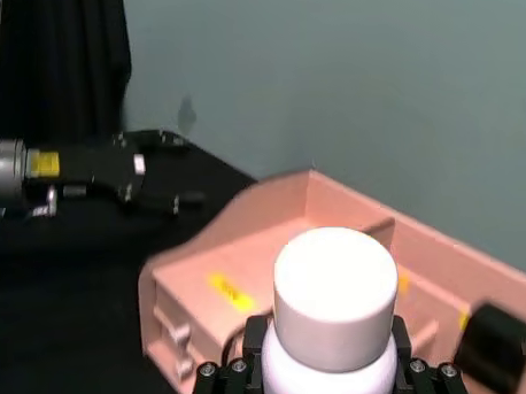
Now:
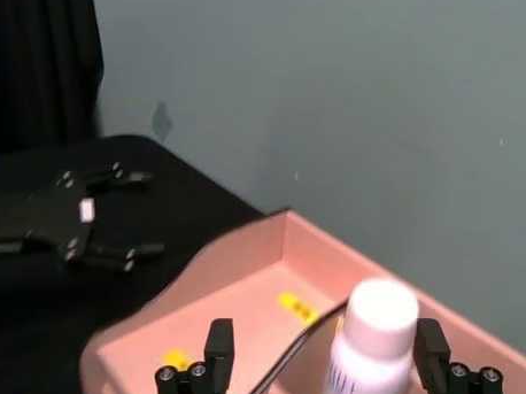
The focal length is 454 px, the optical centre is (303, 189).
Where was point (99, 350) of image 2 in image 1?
[154, 272]
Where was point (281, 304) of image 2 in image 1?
hidden
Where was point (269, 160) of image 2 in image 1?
[288, 143]
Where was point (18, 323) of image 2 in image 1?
[71, 271]
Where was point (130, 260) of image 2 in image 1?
[176, 205]
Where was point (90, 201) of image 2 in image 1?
[141, 157]
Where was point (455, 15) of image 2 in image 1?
[455, 2]
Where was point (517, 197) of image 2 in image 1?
[511, 158]
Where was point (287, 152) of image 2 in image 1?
[305, 134]
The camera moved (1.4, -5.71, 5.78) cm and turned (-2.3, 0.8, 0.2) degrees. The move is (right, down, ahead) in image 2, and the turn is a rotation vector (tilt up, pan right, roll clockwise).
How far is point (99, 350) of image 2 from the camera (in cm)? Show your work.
Match in image 1: (154, 272)
Lens distortion: small
With the camera's turn undone = (154, 272) rotated by (2.3, -0.8, -0.2) degrees = (148, 254)
Disparity in y = 254 − 350 = -96 px
Pixels from centre = 254 − 189 = 65 px
Depth = (focal length × move down − pixels from centre × move ahead) ÷ disparity = (454 × (-5.71) − 65 × 5.78) ÷ (-96) = (-2592.34 − 375.7) ÷ (-96) = -2968.04 ÷ (-96) = 30.9 cm
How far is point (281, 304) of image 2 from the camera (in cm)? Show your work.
Match in image 1: hidden, so can't triangulate
Estimated depth ≈ 36.9 cm
